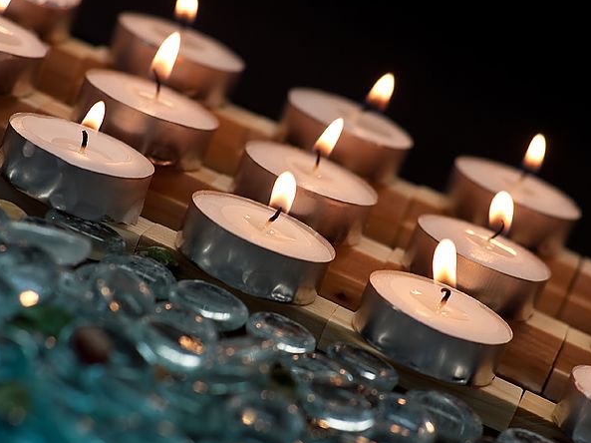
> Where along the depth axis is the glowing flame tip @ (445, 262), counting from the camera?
17.1 in
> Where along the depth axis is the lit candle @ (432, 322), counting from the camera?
15.9 in
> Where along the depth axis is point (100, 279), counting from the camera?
14.3 in
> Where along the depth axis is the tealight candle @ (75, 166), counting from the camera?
15.9 in
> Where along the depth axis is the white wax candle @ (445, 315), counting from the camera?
16.2 in
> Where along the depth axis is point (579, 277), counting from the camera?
21.3 in
